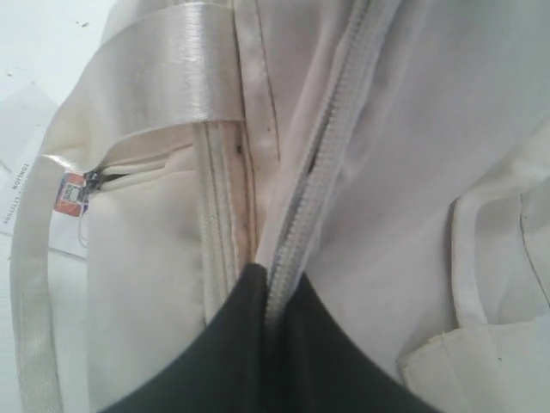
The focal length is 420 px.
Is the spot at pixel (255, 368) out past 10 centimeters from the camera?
nope
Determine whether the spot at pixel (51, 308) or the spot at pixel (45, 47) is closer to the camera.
spot at pixel (51, 308)
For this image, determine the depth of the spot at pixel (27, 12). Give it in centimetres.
27.8
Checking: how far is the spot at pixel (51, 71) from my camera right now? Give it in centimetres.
27.3
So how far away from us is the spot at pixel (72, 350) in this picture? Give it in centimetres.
23.6
